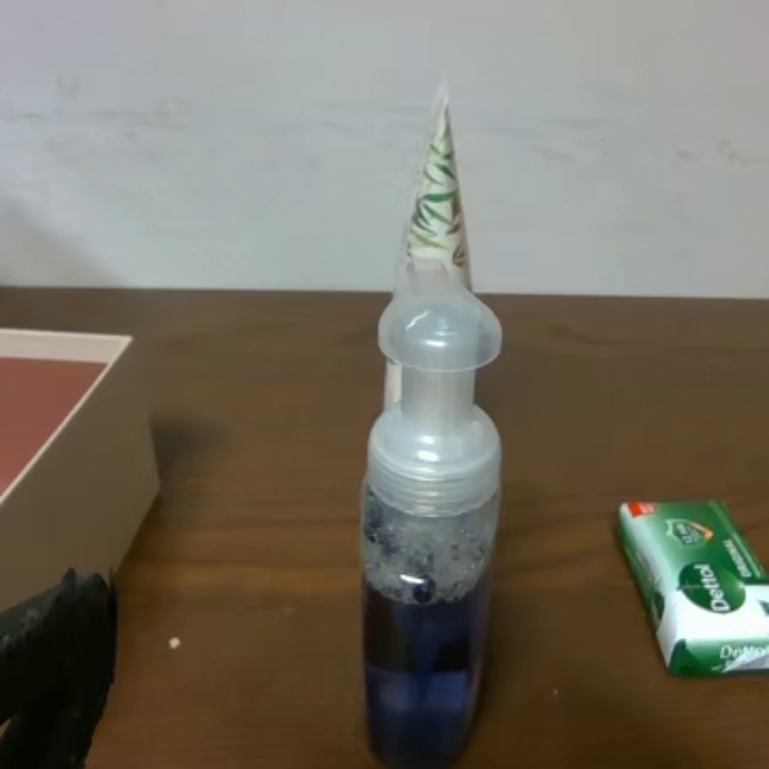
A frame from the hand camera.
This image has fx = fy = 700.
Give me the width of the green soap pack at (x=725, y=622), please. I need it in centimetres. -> 5.4 centimetres
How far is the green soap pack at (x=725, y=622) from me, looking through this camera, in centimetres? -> Somewhere near 28.1 centimetres.
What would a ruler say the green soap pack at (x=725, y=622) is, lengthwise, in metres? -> My estimate is 0.084 metres.
